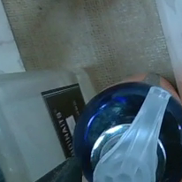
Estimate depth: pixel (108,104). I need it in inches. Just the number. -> 5.9
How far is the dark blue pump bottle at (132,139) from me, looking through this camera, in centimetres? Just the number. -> 12.0
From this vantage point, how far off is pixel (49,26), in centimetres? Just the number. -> 29.2
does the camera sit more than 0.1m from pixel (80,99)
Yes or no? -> yes
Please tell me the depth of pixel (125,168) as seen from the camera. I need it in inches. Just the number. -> 4.6
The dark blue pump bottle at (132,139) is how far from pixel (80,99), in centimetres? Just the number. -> 11.7
